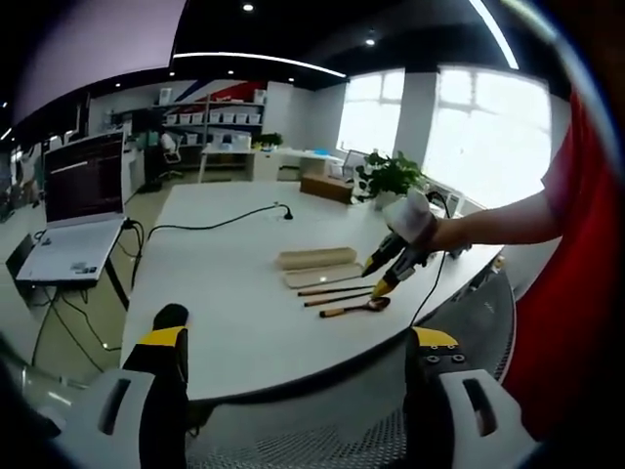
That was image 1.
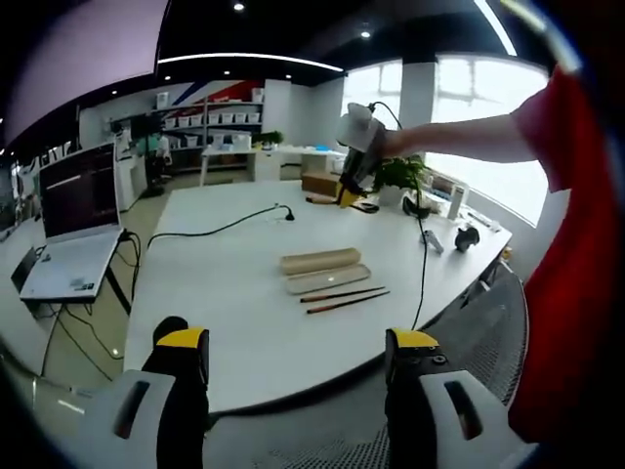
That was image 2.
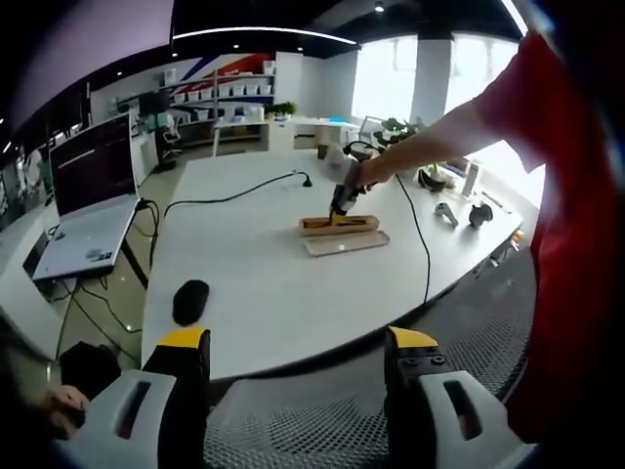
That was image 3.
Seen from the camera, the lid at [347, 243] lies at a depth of 53.4 centimeters.
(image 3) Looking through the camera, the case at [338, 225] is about 56.8 centimeters away.
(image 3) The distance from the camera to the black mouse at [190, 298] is 32.5 centimeters.
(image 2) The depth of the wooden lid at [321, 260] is 56.4 centimeters.
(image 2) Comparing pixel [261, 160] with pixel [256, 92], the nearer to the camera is pixel [261, 160].
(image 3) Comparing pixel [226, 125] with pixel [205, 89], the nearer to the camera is pixel [226, 125].
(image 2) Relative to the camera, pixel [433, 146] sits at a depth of 29.4 centimeters.
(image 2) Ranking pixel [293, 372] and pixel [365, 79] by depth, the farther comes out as pixel [365, 79].
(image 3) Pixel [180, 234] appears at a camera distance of 51.2 centimeters.
